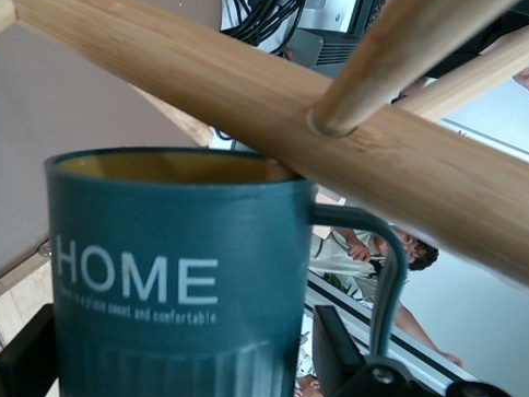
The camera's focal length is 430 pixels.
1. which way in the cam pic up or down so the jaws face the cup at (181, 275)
up
